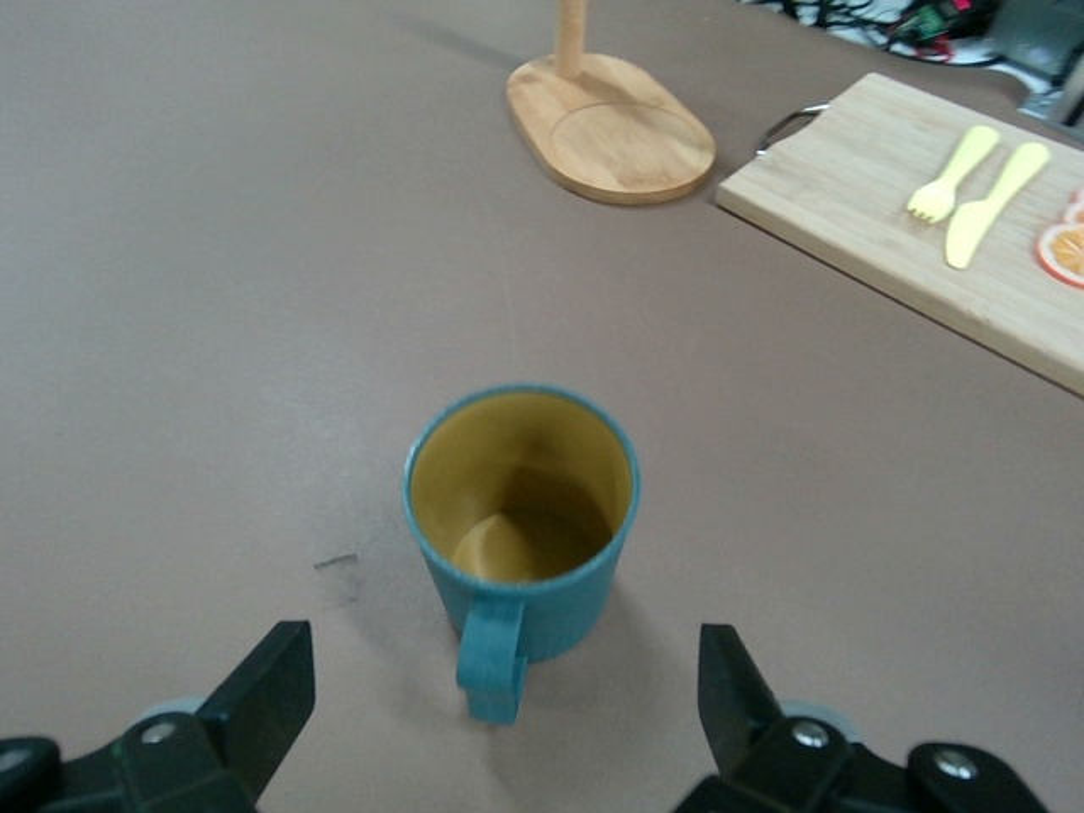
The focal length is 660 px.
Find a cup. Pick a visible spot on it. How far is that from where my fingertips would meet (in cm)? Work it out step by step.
Where the fingertips would meet: pixel (506, 662), depth ≈ 16.4 cm
Cup: pixel (520, 481), depth ≈ 30.1 cm
Forward = object depth − fingertip depth = 30.1 − 16.4 = 13.7 cm
Right of the fingertips ≈ -0.2 cm
Down from the fingertips ≈ -3.1 cm
Straight-line distance = √(forward² + right² + down²) = √(13.7² + (-0.2)² + (-3.1)²) = 14.0 cm
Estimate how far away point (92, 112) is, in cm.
54.7
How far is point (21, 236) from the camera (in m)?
0.45
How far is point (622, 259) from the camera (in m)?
0.44
